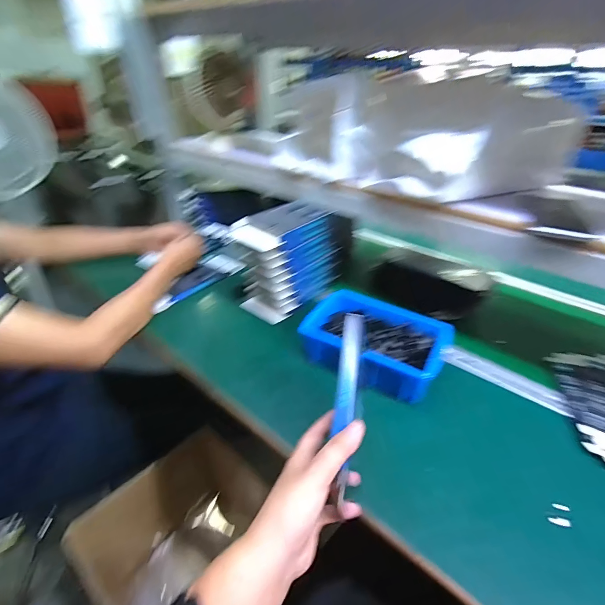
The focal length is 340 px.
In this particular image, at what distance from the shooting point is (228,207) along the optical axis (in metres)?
1.031

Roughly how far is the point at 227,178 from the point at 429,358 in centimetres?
66.5

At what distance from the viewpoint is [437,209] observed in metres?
0.528

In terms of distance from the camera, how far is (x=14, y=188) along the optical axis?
116.1cm

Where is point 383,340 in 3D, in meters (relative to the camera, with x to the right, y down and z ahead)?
(0.124, 0.057, 0.518)

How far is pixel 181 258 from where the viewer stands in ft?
2.390

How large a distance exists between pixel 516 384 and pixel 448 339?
0.424ft

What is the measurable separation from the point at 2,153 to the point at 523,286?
1614mm

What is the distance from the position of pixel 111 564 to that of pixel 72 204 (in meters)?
1.382

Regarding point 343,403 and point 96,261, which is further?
point 96,261

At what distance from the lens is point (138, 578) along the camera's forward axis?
34.60 inches

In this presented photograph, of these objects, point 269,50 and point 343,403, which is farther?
point 269,50

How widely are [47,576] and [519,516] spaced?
111.3cm

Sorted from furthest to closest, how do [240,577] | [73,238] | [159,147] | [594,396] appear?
[159,147] > [73,238] > [594,396] > [240,577]

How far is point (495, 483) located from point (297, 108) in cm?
108.2

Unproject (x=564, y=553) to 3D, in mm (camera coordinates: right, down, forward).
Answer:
(269, 258, 349)

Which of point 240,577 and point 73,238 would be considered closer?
point 240,577

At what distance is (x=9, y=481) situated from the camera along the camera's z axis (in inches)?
26.58

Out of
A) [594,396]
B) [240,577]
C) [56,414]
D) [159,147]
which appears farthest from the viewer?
[159,147]

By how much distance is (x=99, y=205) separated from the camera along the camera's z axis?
1.359 meters

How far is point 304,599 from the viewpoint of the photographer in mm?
413

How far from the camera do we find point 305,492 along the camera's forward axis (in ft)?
0.883

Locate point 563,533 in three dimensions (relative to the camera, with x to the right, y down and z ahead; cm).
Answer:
(27.3, 24.2, 35.7)
